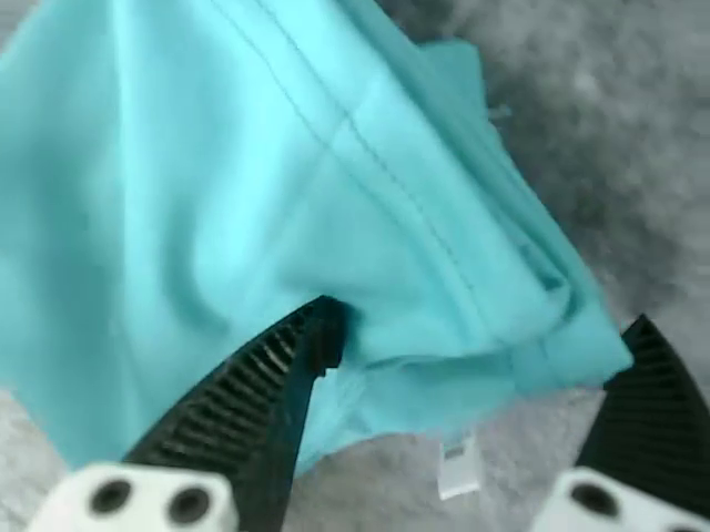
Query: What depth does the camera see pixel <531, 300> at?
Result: 10.3 centimeters
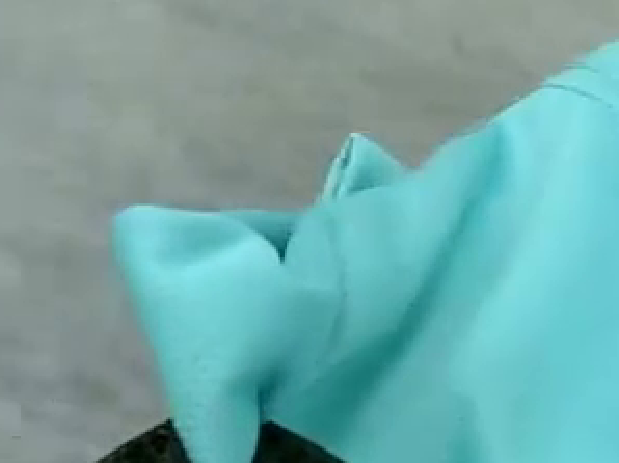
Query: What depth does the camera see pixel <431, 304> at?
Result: 20.0 centimeters
